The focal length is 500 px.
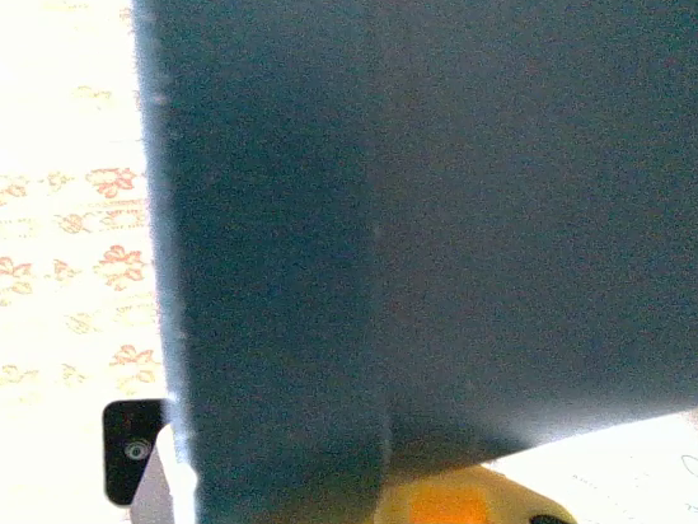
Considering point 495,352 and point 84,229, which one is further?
point 84,229

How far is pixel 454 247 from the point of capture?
0.052 metres

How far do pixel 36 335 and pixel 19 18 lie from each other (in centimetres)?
37.0

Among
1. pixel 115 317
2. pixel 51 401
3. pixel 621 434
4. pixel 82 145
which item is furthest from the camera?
pixel 82 145

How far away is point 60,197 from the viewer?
2.318 feet

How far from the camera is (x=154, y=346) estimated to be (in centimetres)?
67.6

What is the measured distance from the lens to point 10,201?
27.09 inches

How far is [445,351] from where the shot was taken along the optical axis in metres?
0.054

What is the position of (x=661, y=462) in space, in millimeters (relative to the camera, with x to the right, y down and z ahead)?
(58, 37, 88)

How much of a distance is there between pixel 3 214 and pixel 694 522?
804 mm

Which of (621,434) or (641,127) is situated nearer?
(641,127)

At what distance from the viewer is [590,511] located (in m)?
0.107

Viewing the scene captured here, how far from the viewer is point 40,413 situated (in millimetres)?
617

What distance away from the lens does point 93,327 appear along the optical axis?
2.179ft

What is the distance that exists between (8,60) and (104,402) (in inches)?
16.49

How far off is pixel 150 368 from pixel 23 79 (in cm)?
38.5

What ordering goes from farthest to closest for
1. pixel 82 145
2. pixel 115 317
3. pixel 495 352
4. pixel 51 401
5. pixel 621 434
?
pixel 82 145
pixel 115 317
pixel 51 401
pixel 621 434
pixel 495 352

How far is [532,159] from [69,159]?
79.7cm

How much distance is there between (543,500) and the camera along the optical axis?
0.065 m

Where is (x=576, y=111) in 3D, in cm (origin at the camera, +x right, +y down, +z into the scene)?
(2.5, -1.6, 5.3)

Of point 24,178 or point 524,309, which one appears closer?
point 524,309

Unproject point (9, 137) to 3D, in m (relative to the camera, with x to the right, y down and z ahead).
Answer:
(-0.458, -0.167, 0.684)

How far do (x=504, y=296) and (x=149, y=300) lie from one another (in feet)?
2.311
